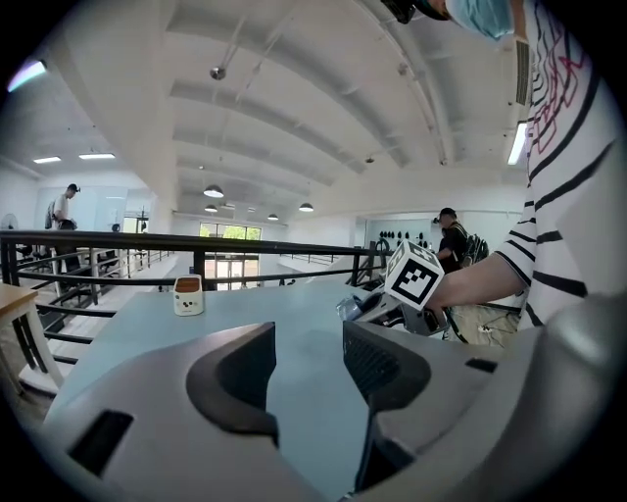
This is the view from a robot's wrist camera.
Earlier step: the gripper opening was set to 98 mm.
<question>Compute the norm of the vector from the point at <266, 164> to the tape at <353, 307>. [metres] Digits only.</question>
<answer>5.59</answer>
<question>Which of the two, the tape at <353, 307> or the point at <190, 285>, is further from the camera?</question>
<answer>point at <190, 285></answer>
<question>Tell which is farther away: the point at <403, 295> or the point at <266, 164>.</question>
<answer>point at <266, 164></answer>
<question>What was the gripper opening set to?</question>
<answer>It was set to 98 mm.</answer>
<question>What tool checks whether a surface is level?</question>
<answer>A spirit level.</answer>
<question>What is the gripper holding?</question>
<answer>The gripper isn't holding anything; its jaws are open and empty.</answer>
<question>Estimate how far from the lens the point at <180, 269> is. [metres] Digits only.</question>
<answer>5.41</answer>
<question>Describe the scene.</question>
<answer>A gripper with open jaws faces a pale blue tabletop in a bright white hall with a curved ceiling and hanging lamps. A small white and brown item sits on the tabletop, and a person in a striped shirt stands on the right with a patterned cube near their hand. Black railings run behind the table, and other people are in the background.</answer>
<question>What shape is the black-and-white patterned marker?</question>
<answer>It is a cube.</answer>
